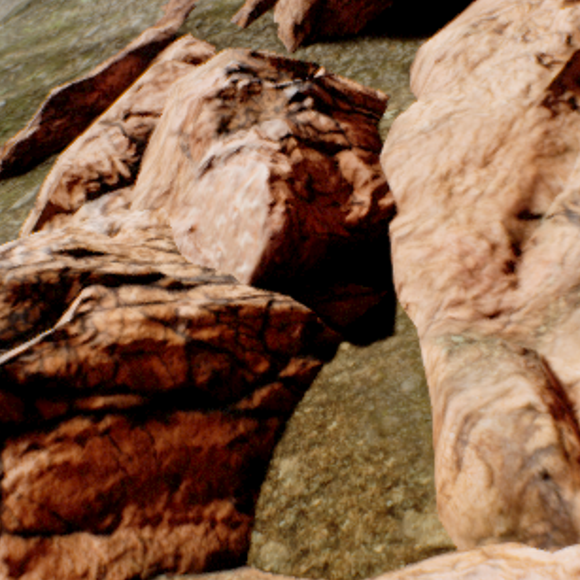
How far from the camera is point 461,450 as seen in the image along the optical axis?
16.0 meters

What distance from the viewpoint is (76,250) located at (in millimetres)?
22805

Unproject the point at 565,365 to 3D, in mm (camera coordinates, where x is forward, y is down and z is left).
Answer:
(17276, 2029, -7665)

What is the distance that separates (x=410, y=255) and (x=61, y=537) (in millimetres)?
14099

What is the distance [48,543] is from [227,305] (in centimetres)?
875

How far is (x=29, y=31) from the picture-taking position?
6175 cm

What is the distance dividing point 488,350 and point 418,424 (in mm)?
3007

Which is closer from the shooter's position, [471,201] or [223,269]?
[471,201]

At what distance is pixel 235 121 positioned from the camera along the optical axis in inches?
1035

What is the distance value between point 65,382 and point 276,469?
6830mm

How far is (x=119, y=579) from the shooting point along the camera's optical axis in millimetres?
15842

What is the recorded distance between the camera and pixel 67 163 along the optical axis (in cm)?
3218

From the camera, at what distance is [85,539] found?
52.8 ft

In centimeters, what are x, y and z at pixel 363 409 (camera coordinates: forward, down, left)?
(1916, 361, -226)

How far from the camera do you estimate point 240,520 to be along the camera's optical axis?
1781cm

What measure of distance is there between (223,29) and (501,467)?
40009 millimetres

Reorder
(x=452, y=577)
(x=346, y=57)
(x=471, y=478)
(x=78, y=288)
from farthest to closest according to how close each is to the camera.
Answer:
(x=346, y=57) → (x=78, y=288) → (x=471, y=478) → (x=452, y=577)

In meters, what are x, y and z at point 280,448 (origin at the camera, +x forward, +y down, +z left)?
(19.11, 4.82, 0.32)

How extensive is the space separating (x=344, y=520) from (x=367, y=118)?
18.0 metres

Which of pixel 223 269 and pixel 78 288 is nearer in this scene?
pixel 78 288

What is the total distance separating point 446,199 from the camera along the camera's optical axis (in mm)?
22101

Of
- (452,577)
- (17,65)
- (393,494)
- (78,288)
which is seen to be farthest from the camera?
(17,65)

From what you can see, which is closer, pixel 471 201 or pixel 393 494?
pixel 393 494
